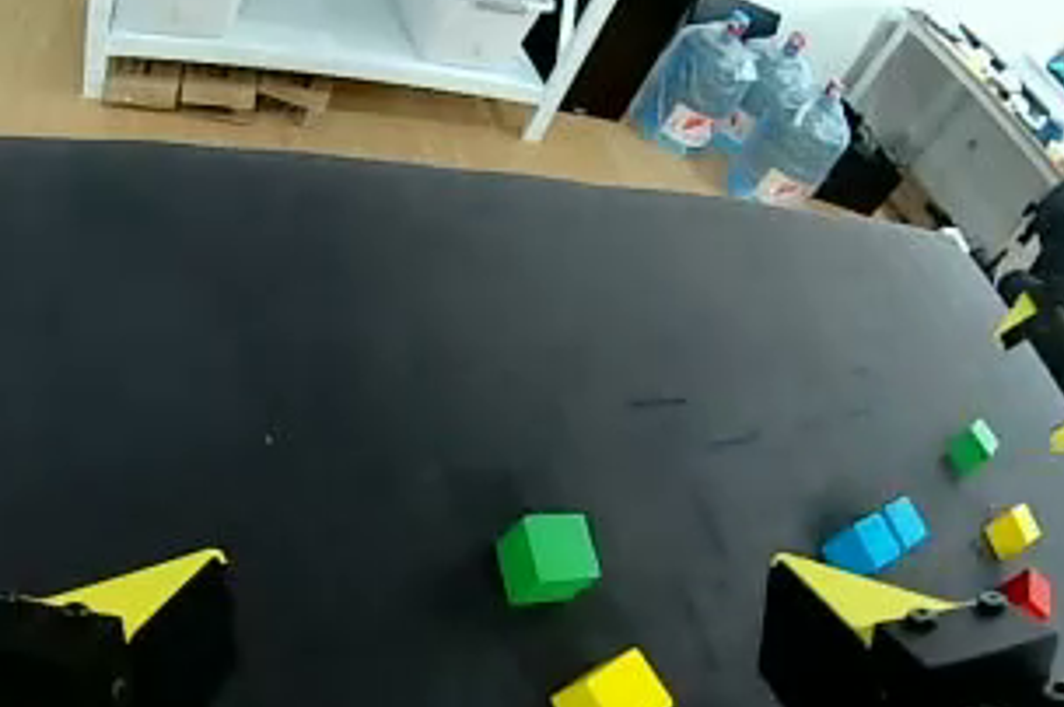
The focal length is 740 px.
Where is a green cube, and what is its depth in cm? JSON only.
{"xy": [551, 561], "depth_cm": 28.4}
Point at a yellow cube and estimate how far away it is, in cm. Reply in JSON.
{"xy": [614, 701], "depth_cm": 24.9}
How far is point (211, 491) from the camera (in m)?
0.274
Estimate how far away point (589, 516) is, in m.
0.341
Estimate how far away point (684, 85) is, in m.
2.020
